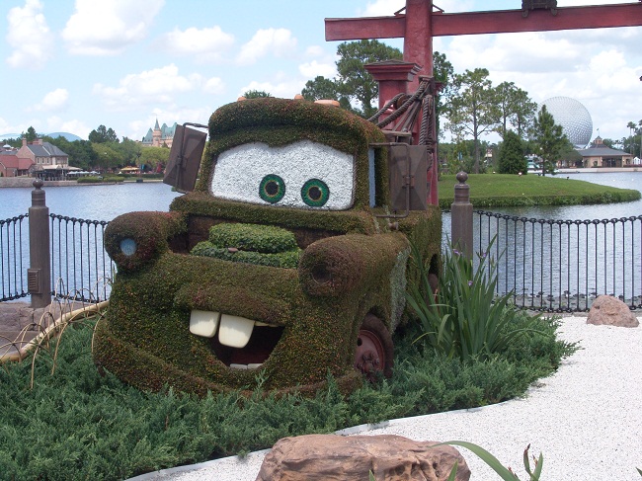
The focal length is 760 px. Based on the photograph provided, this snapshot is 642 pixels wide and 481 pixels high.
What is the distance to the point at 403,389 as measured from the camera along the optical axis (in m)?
5.09

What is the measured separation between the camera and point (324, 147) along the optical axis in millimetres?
5566

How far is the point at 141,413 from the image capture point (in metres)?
4.44

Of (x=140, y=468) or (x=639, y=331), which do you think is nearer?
(x=140, y=468)

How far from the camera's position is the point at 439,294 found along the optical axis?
623 cm

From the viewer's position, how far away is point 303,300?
14.8 feet

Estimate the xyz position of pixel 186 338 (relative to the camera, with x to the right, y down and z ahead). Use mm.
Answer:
(-851, 618, 4812)

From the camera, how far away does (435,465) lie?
299 cm

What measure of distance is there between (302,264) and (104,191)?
1680 inches

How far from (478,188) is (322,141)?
1338 inches

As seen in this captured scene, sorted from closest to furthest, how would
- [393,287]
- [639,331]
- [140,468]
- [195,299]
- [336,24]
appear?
1. [140,468]
2. [195,299]
3. [393,287]
4. [639,331]
5. [336,24]

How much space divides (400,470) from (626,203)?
3569 centimetres

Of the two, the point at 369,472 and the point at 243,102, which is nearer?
the point at 369,472

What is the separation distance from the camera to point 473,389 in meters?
5.00

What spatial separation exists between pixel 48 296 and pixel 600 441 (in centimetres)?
748

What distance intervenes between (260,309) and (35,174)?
56913 mm

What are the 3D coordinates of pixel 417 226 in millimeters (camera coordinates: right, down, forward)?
(791, -114, 6262)

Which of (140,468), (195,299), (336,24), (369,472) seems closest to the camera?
(369,472)

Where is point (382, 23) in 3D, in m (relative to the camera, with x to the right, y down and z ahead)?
(0.93, -3.28, 11.52)

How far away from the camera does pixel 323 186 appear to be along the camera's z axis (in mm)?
5547

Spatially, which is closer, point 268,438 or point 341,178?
point 268,438

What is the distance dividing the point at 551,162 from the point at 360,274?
51390 mm

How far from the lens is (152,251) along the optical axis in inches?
197
